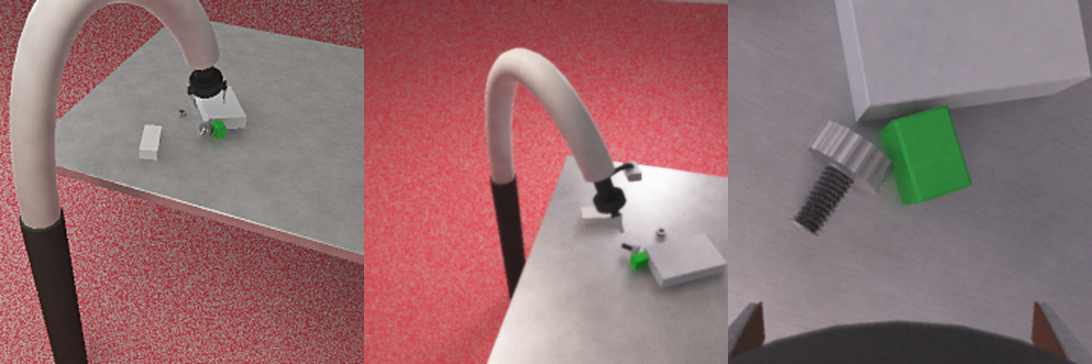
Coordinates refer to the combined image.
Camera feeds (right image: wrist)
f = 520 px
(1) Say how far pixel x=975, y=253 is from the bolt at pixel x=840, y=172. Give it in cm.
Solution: About 8.6 centimeters
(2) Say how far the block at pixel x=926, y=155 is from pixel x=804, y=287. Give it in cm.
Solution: About 8.6 centimeters
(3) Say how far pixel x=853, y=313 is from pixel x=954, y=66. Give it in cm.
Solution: About 12.6 centimeters
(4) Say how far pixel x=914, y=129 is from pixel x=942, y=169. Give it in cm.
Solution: About 2.2 centimeters
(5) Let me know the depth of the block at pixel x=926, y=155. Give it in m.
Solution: About 0.229 meters
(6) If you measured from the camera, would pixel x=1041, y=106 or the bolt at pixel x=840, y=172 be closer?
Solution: The bolt at pixel x=840, y=172
